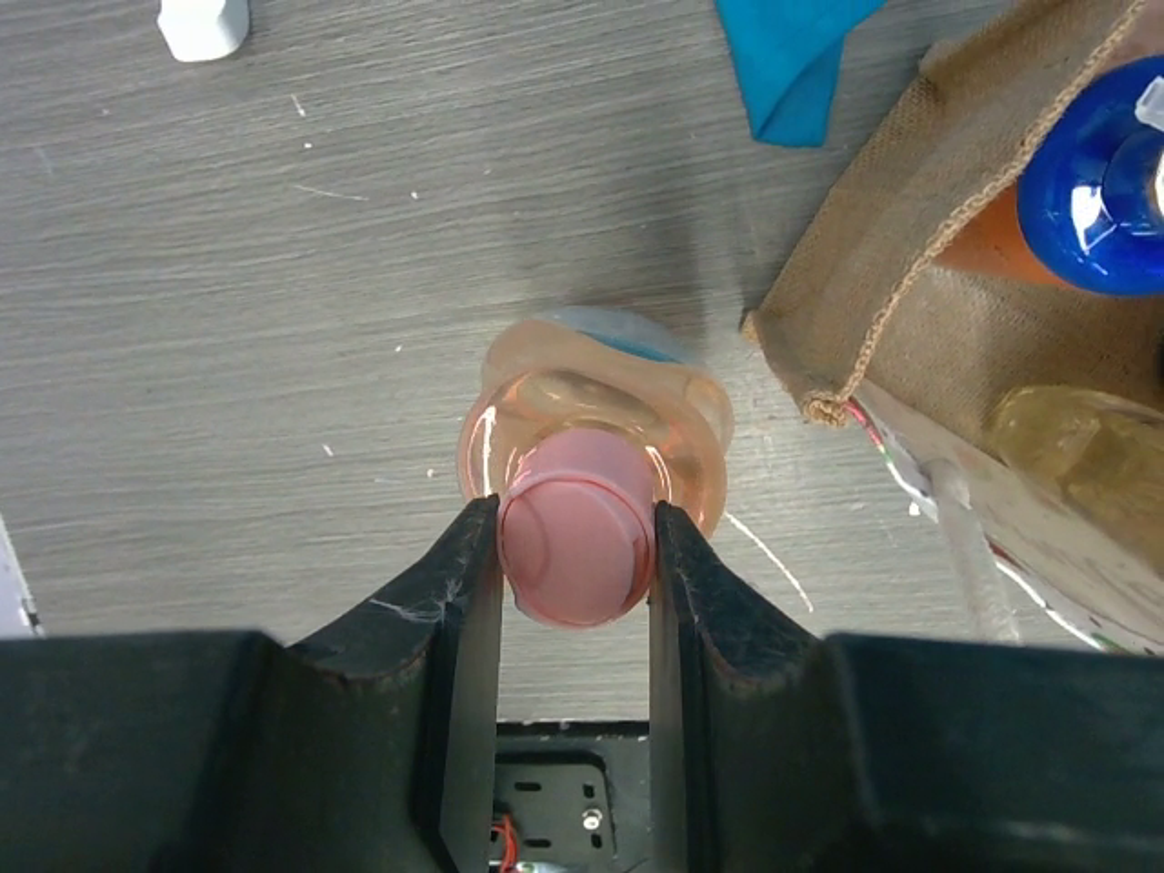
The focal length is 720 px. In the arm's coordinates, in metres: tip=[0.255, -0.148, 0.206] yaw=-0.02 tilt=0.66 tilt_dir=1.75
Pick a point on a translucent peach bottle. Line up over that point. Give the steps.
Translucent peach bottle: at (595, 422)
Going straight down, the gripper lands at: (571, 520)
Gap right in the image ≈ 0.002 m
Gap up in the image ≈ 0.017 m
Image right, in the arm's axes = (cos(yaw), sin(yaw)) = (cos(-0.02), sin(-0.02)) = (1.000, -0.020)
Image up, in the arm's axes = (-sin(yaw), cos(yaw)) = (0.020, 1.000)
Move = gap right × image right + gap up × image up = 0.002 × (1.000, -0.020) + 0.017 × (0.020, 1.000) = (0.002, 0.017) m
Target = tip + move = (0.255, -0.148) + (0.002, 0.017) = (0.257, -0.131) m
Length of the move = √(0.002² + 0.017²) = 0.017 m
Lined up before moving (within 0.02 m)? 0.017 < 0.02, so yes
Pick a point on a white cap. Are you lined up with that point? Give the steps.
White cap: at (200, 28)
Going straight down, the gripper lands at: (571, 520)
Gap right in the image ≈ -0.188 m
Gap up in the image ≈ 0.148 m
Image right, in the arm's axes = (cos(yaw), sin(yaw)) = (cos(-0.02), sin(-0.02)) = (1.000, -0.020)
Image up, in the arm's axes = (-sin(yaw), cos(yaw)) = (0.020, 1.000)
Move = gap right × image right + gap up × image up = -0.188 × (1.000, -0.020) + 0.148 × (0.020, 1.000) = (-0.185, 0.152) m
Target = tip + move = (0.255, -0.148) + (-0.185, 0.152) = (0.070, 0.004) m
Length of the move = √((-0.185)² + 0.152²) = 0.239 m
Lined up (within 0.02 m)? 0.239 ≥ 0.02, so no
